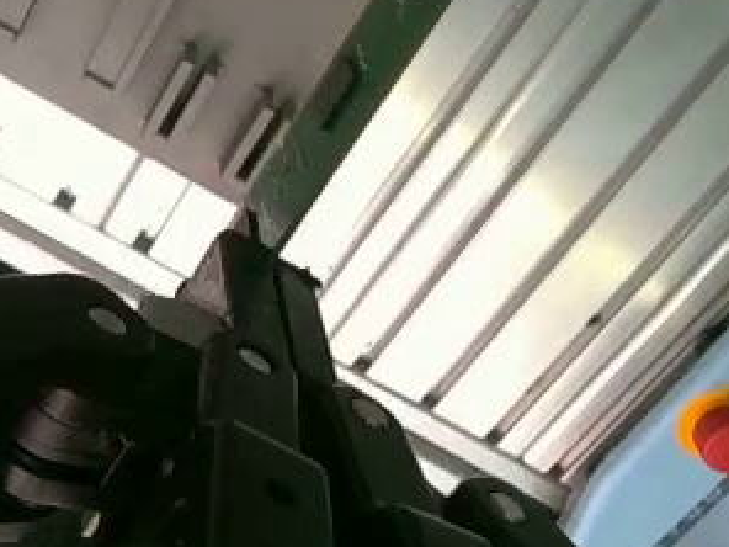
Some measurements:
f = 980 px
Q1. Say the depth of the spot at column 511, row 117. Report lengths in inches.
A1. 16.9

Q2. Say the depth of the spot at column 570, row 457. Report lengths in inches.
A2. 20.1

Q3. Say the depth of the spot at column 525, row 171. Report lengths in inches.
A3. 17.3

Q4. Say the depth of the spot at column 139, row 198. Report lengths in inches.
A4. 16.8

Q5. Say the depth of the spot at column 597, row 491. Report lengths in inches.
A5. 18.9

